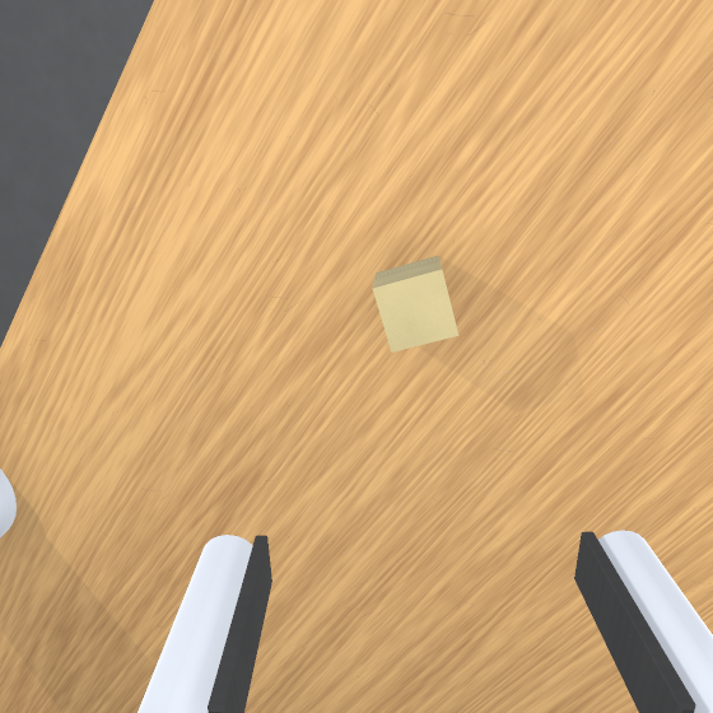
Range to point [453, 704] in centimeters? Tell me briefly. Roughly 41.4 cm from the viewpoint.
I need the actual distance from point [26, 540] to the cube at [414, 304], not the on-screen one. (Unit: centimeters) Tell me briefly. About 33.5 cm apart.
Estimate depth: point [293, 87]. (Unit: centimeters) Tell me briefly. Its depth is about 26.6 cm.
Could you estimate how far point [17, 651] is from the camera in centimeters? Tell me briefly. Around 43.3 cm.
